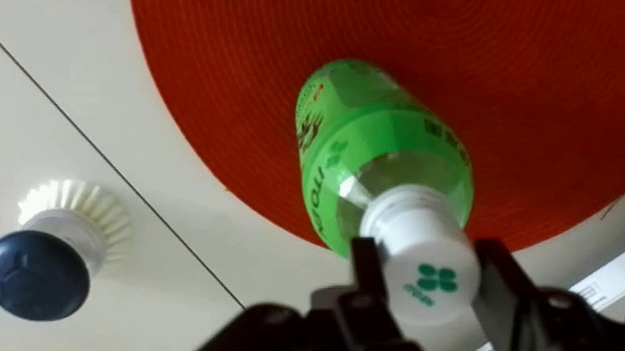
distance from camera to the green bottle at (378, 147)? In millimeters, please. approximately 209 mm
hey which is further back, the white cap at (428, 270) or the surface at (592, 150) the surface at (592, 150)
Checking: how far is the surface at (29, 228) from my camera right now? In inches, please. approximately 13.1 in
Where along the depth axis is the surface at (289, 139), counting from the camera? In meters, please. approximately 0.374 m
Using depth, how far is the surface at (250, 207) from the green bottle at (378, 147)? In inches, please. approximately 7.7 in
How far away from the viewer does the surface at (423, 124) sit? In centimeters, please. approximately 21.9 cm
